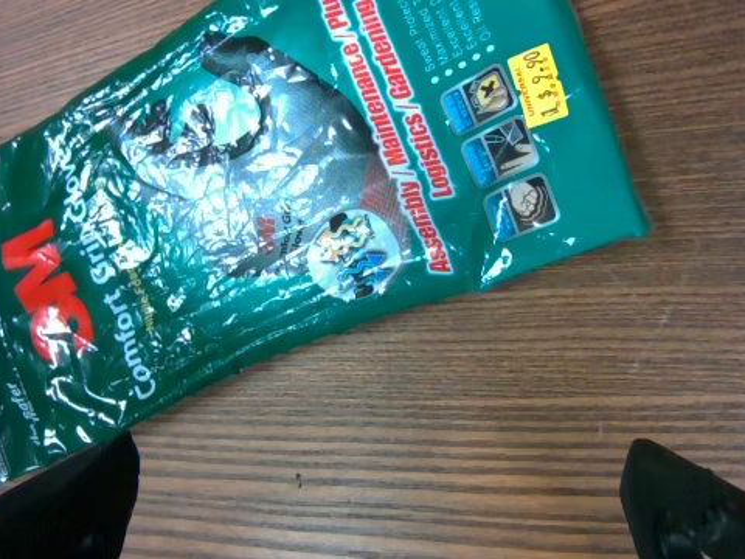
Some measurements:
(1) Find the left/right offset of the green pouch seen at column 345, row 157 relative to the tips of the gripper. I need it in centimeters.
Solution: Left by 1.2 centimeters
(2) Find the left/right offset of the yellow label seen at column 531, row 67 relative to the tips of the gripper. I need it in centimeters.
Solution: Right by 4.3 centimeters
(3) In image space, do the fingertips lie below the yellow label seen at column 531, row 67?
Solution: Yes
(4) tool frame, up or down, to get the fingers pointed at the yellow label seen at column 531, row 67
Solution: Up
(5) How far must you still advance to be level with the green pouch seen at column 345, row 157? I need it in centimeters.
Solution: About 9.3 centimeters
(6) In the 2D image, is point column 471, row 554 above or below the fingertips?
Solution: Below
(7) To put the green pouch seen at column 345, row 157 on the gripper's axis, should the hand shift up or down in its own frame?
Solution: Up
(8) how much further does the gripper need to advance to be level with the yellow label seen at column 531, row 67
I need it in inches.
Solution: About 3.2 inches
